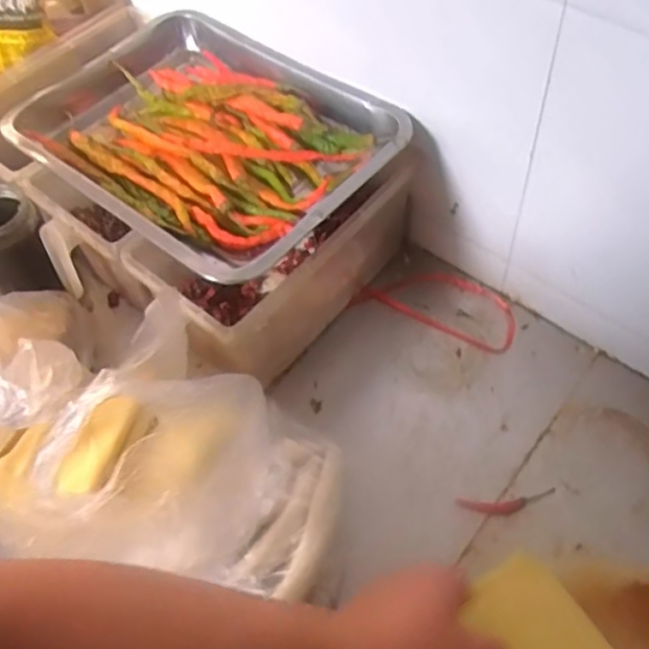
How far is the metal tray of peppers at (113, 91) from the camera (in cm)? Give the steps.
Opposite edges: (0, 122), (411, 137)
Real span ≈ 40.5 cm
Apparent span = √((411 − 0)² + (137 − 122)²) = 411 px
Focal length ≈ 680 px
Depth = focal length × real span / apparent span = 680 × 40.5 / 411 = 67.0 cm
